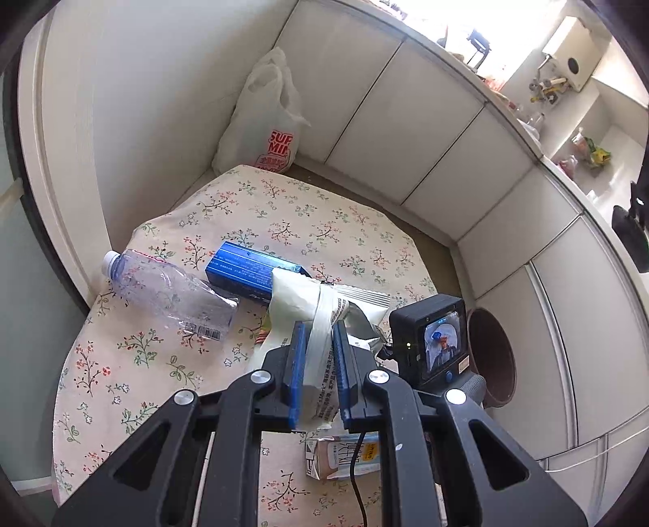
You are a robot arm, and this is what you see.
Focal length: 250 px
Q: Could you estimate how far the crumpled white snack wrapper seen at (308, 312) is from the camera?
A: 13.5 cm
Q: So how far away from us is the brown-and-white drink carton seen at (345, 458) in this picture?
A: 22.6 cm
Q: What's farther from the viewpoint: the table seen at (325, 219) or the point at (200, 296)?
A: the table seen at (325, 219)
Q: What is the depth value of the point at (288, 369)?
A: 8.1 cm
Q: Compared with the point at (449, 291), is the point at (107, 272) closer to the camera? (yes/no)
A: yes
